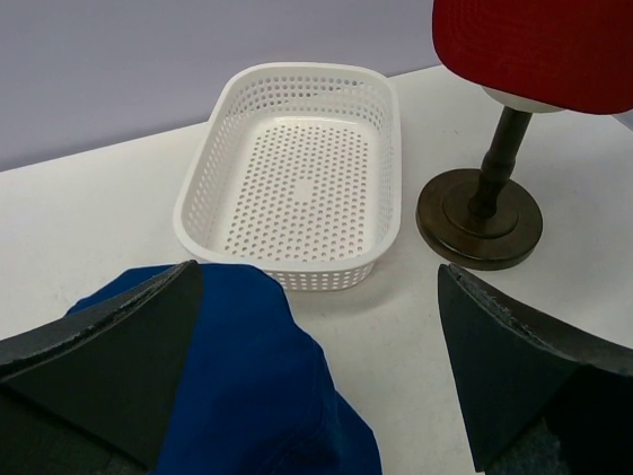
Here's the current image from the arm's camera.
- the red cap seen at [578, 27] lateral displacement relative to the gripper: right: 14 cm
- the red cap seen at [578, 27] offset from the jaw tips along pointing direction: 17 cm
